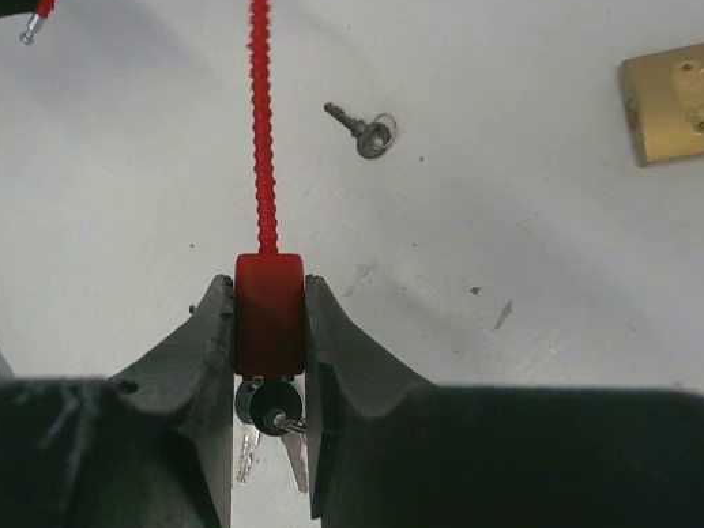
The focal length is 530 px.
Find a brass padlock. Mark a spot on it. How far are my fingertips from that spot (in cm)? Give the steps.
Where the fingertips would meet: at (273, 287), depth ≈ 14.9 cm
Brass padlock: at (665, 85), depth ≈ 22.0 cm
Ahead = object depth − fingertip depth = 22.0 − 14.9 = 7.1 cm
Right of the fingertips ≈ 16.4 cm
Down from the fingertips ≈ -7.6 cm
Straight-line distance = √(ahead² + right² + down²) = √(7.1² + 16.4² + (-7.6)²) = 19.4 cm
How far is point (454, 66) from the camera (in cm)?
26.8
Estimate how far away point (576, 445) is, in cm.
3.2
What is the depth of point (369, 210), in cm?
27.1
